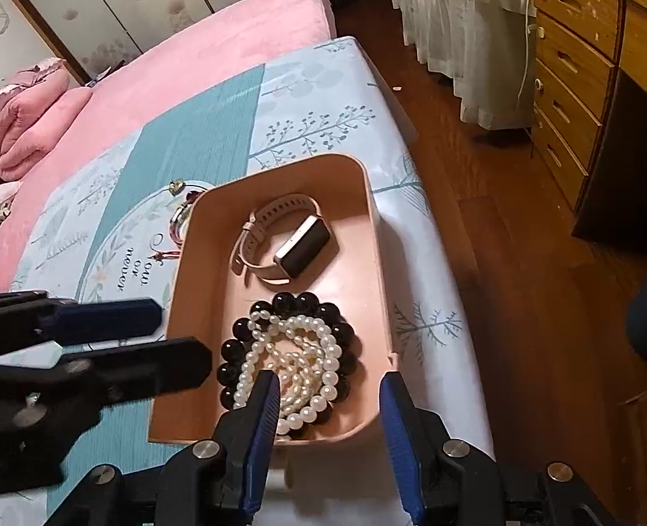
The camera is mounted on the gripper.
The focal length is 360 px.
### Report the depth value at the spot at pixel column 161, row 435.
roughly 0.159 metres

### How far away from the viewer does the spot at pixel column 553, row 275 sit?
roughly 0.807 metres

### How far into the scene is the spot at pixel column 604, row 201, counting from the camera?
roughly 0.707 metres

### Give me the depth of the spot at pixel column 573, row 264.
roughly 0.800 metres

### Give me the direct distance from the spot at pixel column 198, row 15 to the spot at pixel column 59, row 115.
roughly 1.356 metres

